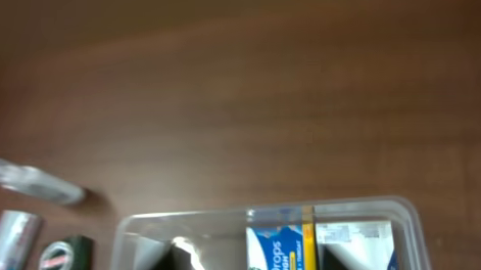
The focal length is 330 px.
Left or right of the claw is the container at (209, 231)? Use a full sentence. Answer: Horizontally, the container at (209, 231) is offset from the gripper to the left.
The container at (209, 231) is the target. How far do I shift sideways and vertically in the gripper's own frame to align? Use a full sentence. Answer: To line the gripper up with the container at (209, 231) in its own frame, it should move 6.5 centimeters left and 22.6 centimeters down.
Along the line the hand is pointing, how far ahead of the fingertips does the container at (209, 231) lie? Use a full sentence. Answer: Depth-wise, along the approach, the container at (209, 231) lies in front of the fingers by 27.2 centimeters.
